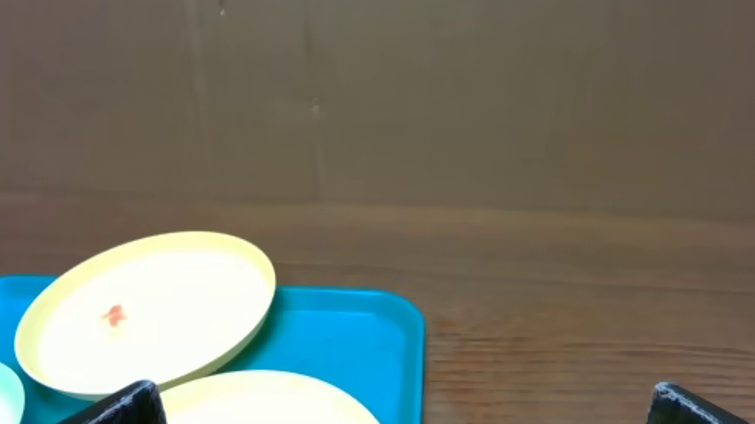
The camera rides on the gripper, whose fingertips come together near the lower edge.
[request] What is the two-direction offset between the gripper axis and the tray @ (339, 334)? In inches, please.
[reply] Move 2.0 in left and 6.9 in down.
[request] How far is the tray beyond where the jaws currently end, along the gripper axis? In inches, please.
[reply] 10.1 in in the pointing direction.
